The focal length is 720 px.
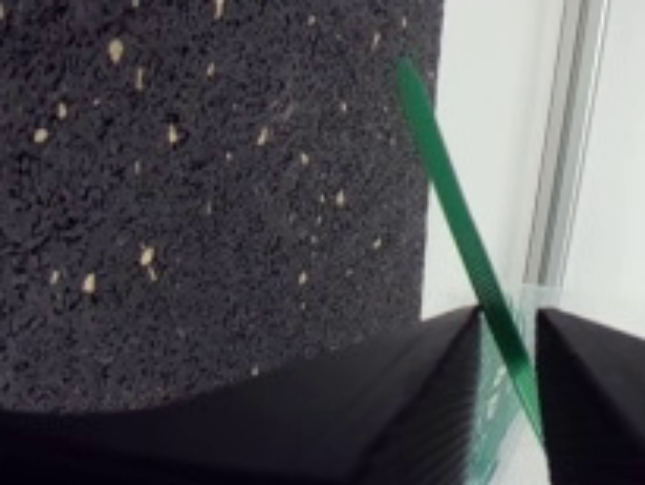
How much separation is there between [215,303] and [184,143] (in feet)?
0.19

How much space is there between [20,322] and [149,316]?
0.160ft

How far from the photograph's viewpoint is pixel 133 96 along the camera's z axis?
6.69 inches

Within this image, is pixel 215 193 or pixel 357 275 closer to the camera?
pixel 215 193

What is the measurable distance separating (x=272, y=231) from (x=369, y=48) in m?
0.08

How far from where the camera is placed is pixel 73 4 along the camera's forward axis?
0.14 m

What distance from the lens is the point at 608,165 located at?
717 millimetres

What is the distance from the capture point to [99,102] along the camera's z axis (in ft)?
0.53

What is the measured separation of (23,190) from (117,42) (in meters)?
0.04

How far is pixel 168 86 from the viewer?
18.0cm

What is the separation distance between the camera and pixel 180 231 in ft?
0.67

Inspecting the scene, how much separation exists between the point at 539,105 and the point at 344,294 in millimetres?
403

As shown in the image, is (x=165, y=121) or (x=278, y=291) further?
(x=278, y=291)

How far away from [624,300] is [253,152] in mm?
679

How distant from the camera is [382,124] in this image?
30.4cm

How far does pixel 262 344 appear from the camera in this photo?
26.3 centimetres

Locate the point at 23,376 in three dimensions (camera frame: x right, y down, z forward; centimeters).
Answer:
(-7.3, 3.3, 16.1)

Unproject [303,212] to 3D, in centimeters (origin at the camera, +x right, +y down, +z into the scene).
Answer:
(-0.7, -1.1, 26.5)

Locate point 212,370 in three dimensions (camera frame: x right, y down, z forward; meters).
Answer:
(-0.038, 0.043, 0.237)

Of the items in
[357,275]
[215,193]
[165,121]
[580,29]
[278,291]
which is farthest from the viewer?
[580,29]

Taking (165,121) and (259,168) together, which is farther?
(259,168)

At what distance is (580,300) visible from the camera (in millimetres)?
810

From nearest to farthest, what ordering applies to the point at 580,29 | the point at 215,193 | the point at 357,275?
the point at 215,193, the point at 357,275, the point at 580,29
